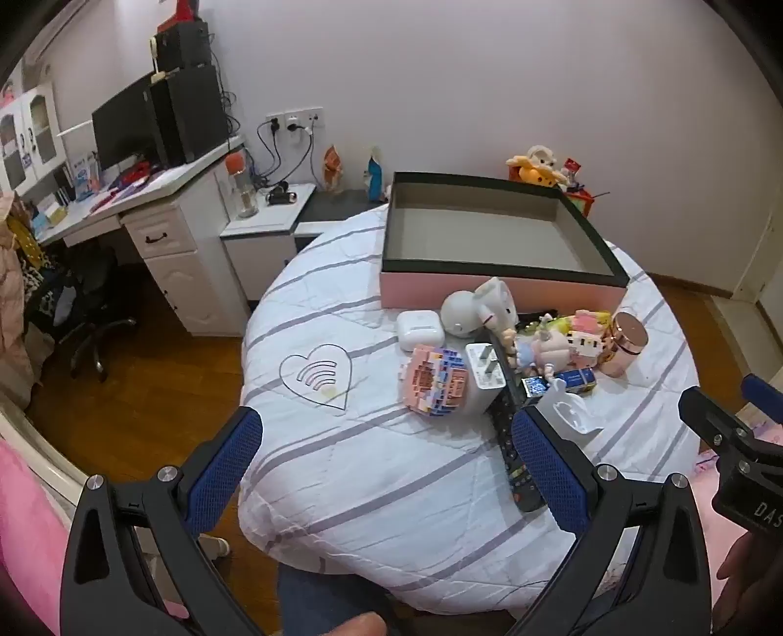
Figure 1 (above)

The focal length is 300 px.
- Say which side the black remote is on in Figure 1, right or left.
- right
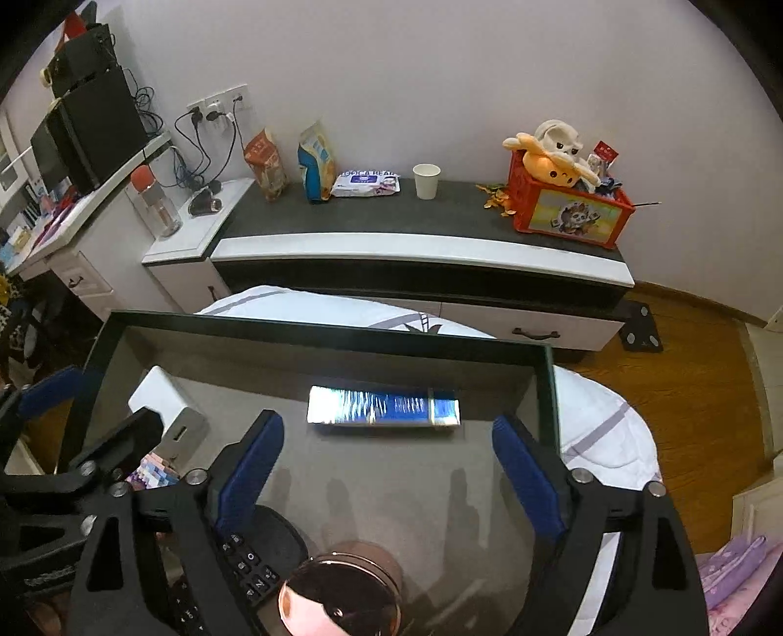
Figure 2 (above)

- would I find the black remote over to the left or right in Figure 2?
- left
